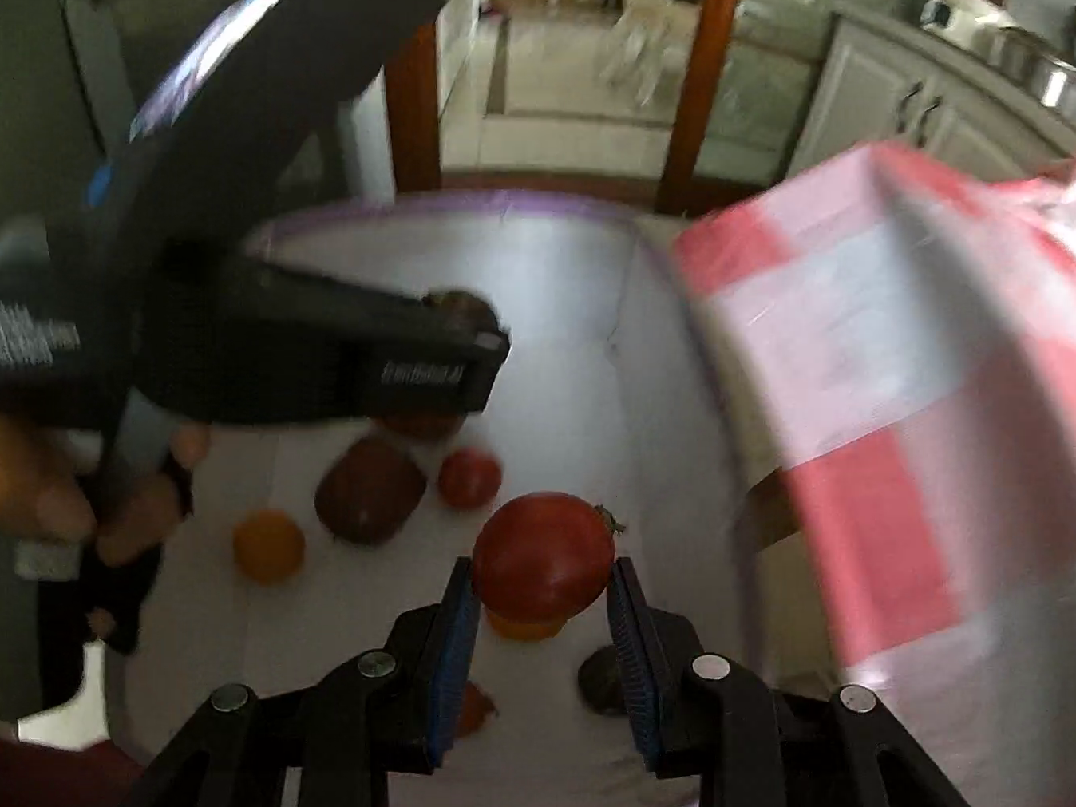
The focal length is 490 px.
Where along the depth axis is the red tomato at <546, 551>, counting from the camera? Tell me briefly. In camera coordinates, the red tomato at <546, 551> has a depth of 10.9 cm.
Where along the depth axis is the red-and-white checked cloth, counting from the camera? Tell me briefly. In camera coordinates, the red-and-white checked cloth has a depth of 9.6 cm.
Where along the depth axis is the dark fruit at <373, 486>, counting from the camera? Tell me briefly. In camera coordinates, the dark fruit at <373, 486> has a depth of 24.1 cm.
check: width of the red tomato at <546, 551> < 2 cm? No
